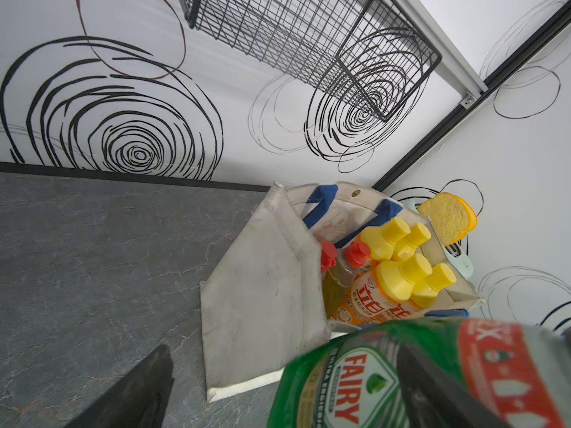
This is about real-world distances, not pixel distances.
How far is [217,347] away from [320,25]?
1.512 feet

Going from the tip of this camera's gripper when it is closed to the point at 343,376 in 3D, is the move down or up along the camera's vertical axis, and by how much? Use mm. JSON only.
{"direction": "down", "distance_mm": 29}

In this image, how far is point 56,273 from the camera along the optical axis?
296mm

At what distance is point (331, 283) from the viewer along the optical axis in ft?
1.090

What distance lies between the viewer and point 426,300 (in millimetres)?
332

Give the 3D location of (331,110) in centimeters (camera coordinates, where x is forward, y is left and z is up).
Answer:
(54.5, -10.4, 22.0)

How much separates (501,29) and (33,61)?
852 mm

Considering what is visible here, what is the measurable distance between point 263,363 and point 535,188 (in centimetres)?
76.0

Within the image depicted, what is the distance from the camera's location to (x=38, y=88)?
318mm

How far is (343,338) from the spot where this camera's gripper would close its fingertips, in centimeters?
7.3

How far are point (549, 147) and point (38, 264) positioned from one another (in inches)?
39.40

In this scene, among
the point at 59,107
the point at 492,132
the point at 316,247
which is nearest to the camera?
the point at 316,247

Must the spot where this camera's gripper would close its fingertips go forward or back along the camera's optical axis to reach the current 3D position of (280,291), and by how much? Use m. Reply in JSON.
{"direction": "forward", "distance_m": 0.145}

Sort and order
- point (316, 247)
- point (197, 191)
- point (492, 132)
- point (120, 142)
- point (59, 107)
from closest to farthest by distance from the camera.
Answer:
point (316, 247)
point (59, 107)
point (120, 142)
point (197, 191)
point (492, 132)

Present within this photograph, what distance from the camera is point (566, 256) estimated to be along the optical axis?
0.554 m

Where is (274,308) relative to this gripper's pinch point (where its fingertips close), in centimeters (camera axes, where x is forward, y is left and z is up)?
(14.6, 1.0, -3.8)

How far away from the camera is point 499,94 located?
65.1 centimetres

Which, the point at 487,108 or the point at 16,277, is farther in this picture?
the point at 487,108

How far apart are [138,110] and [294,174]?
389 millimetres

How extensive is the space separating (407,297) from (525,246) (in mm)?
534

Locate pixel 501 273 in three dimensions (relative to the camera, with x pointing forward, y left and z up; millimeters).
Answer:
(639, -575, -149)

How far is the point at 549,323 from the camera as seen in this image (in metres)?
0.571

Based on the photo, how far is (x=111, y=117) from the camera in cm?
38.0

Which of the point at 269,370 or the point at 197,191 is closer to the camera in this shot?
the point at 269,370

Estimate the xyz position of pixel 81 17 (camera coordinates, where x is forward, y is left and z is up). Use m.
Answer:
(0.287, 0.245, 0.221)

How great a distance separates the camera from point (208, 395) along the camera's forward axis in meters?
0.300

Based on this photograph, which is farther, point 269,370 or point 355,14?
point 355,14
